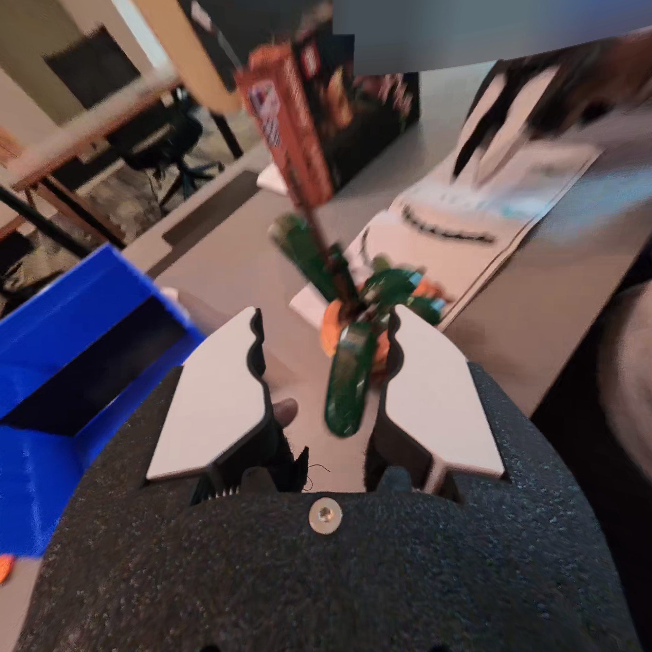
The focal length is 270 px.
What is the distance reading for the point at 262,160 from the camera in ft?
2.094

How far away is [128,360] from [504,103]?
511 mm

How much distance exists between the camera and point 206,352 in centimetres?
9.6

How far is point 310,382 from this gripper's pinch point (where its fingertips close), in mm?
164

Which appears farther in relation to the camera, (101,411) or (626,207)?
(101,411)

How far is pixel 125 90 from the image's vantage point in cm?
160.1

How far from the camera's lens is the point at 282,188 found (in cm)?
52.8

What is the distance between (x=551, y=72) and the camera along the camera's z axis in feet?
0.757

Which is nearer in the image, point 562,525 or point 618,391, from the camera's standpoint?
point 562,525

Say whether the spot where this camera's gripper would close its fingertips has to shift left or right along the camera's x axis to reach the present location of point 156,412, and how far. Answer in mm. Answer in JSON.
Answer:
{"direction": "left", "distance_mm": 46}

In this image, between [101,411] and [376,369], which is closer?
[376,369]

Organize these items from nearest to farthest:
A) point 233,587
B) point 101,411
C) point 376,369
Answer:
point 233,587 → point 376,369 → point 101,411

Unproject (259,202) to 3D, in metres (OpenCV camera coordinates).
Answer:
(-0.131, -0.243, 0.538)

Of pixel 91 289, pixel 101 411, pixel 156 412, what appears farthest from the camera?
pixel 91 289

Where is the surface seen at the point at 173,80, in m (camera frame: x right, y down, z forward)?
(-0.740, -1.185, 1.323)

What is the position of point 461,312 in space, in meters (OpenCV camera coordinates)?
(0.139, -0.013, 0.281)

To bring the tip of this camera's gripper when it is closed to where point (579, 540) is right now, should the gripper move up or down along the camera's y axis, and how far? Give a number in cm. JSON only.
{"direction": "down", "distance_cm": 4.7}

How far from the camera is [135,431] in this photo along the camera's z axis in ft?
0.229

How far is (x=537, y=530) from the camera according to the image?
51mm

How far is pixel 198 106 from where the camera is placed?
3731 millimetres

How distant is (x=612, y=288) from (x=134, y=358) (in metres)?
0.519

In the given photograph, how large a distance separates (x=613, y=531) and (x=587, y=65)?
1.194 ft

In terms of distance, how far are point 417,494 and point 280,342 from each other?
11.42 inches

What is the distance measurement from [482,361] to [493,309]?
2.35 inches

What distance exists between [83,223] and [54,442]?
6.591 ft

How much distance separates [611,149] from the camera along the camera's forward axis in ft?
1.089

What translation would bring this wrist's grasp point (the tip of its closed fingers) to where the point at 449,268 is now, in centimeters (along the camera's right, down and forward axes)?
(14.0, -5.6, 16.7)
